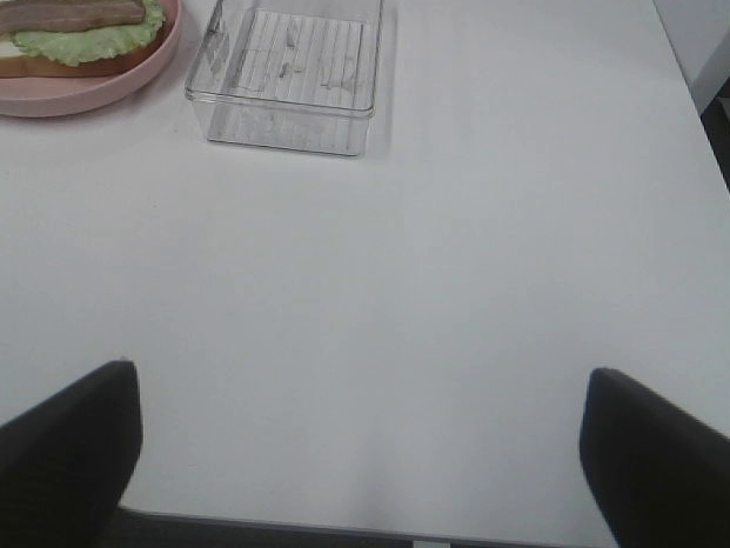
Q1. how far is the point at <596, 372> from the point at <402, 503> in real life
A1. 13.9cm

Q2. how far is the point at <523, 495> from the point at <87, 283> in real life
A2. 28.3cm

Q3. how far is the point at <413, 12> from the point at <258, 115> in real life
A3. 22.4cm

Q4. Which is closest to the camera between the point at <258, 115> and the point at <413, 12>?
A4. The point at <258, 115>

Q5. The point at <139, 281> or the point at <523, 495>: which one is nearer the camera?
A5. The point at <523, 495>

Q6. Need depth of the point at <87, 283> from the camera.
A6. 36.7cm

Q7. What distance is the point at <402, 503> from the camera at?
A7. 31.1cm

